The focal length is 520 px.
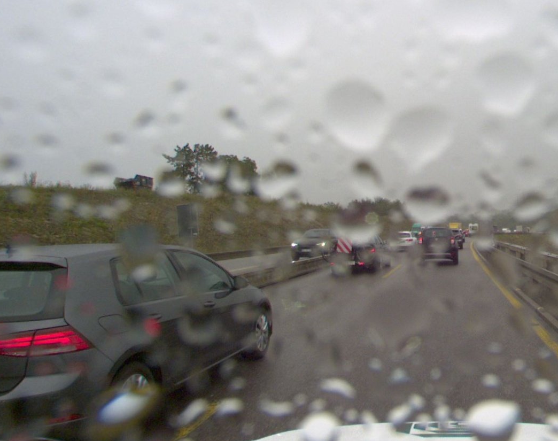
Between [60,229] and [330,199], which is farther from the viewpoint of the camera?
[60,229]

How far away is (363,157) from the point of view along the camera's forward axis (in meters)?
17.1

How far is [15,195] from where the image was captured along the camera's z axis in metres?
33.8

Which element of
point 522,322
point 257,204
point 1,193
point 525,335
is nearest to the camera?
point 525,335

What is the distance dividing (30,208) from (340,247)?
23.3 metres

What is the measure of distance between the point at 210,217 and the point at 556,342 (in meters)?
48.9

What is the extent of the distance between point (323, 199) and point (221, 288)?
39.5ft

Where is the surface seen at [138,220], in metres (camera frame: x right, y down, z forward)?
(-9.37, 0.02, 42.70)

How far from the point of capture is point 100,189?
46830 mm

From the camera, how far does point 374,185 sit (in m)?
17.1

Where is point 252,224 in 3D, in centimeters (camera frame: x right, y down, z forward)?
(-203, 49, 6047)

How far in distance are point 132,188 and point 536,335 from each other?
160 feet

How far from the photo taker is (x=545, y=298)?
9483 millimetres

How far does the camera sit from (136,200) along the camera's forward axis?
160ft

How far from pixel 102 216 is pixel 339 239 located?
1021 inches

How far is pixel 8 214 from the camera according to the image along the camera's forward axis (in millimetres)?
32524

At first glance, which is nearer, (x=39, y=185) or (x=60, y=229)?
(x=60, y=229)

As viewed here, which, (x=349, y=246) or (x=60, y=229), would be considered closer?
(x=349, y=246)

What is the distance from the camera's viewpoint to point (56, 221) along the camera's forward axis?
114ft

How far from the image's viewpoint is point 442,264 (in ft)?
66.3

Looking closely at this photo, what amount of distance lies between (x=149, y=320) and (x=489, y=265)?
1745 cm

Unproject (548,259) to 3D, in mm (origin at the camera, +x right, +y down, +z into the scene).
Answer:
(5423, 783, 9469)

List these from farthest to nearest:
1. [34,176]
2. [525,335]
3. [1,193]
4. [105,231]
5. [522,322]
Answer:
[34,176] > [105,231] > [1,193] > [522,322] > [525,335]
